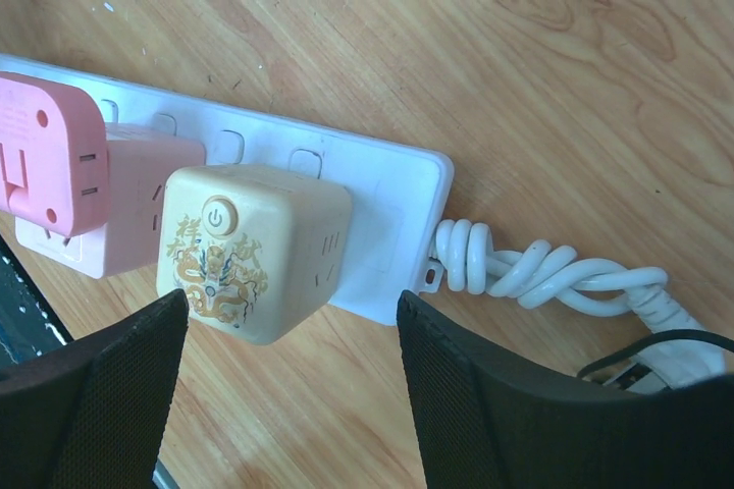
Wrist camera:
From the camera's view, is the claim 'the white power strip @ (386, 170) is not right of the pink adapter @ (73, 172)' mistaken? Answer in JSON.
=> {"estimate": "yes"}
To shrink the gap between the white power strip @ (386, 170) and the pink adapter @ (73, 172), which way in the picture should the white power strip @ (386, 170) be slid, left or right? Answer in JSON.
=> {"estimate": "left"}
